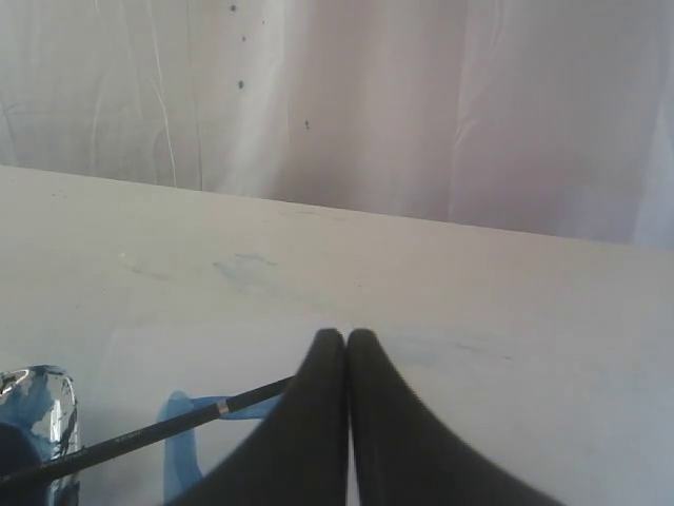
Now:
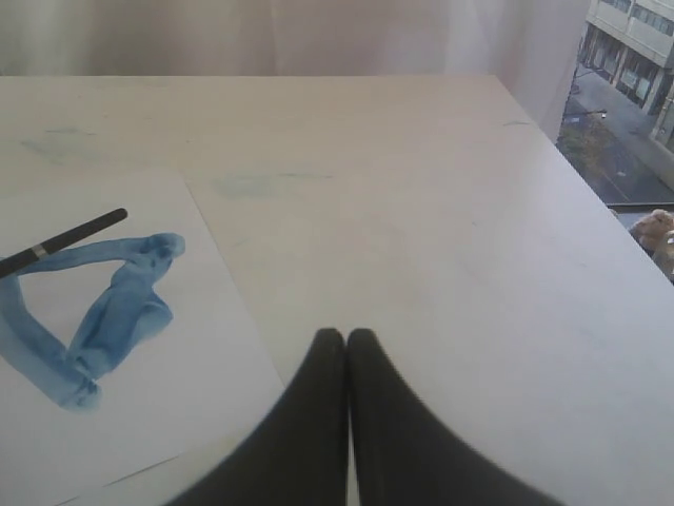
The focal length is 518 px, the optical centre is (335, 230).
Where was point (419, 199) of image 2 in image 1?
[620, 412]
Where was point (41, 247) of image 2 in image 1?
[225, 404]
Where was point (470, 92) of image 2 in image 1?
[672, 272]
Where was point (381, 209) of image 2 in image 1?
[573, 416]
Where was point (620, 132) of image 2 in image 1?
out of view
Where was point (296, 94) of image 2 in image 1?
[470, 246]
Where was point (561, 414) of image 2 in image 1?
out of view
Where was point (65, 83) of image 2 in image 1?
[256, 206]
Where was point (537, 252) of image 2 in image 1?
out of view
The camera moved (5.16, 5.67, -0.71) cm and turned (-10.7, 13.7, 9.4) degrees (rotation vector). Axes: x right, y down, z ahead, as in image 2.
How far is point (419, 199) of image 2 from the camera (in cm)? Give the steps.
In image 1: (620, 412)
Lens distortion: small
Corrected for the turn = (620, 412) rotated by (10.7, -13.7, -9.4) degrees = (483, 264)
Parallax in y = 264 - 199 = 65 px
Pixels from centre = 264 - 230 = 34 px
Depth = (focal length × move down - pixels from centre × move ahead) / parallax = (518 × 5.67 - 34 × (-0.71)) / 65 = (2937.06 - (-24.14)) / 65 = 2961.2 / 65 = 45.6 cm
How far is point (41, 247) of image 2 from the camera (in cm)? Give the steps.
In image 1: (225, 404)
Lens distortion: small
Corrected for the turn = (225, 404) rotated by (10.7, -13.7, -9.4) degrees = (119, 337)
Parallax in y = 337 - 247 = 90 px
Pixels from centre = 337 - 230 = 107 px
Depth = (focal length × move down - pixels from centre × move ahead) / parallax = (518 × 5.67 - 107 × (-0.71)) / 90 = (2937.06 - (-75.97)) / 90 = 3013.03 / 90 = 33.5 cm
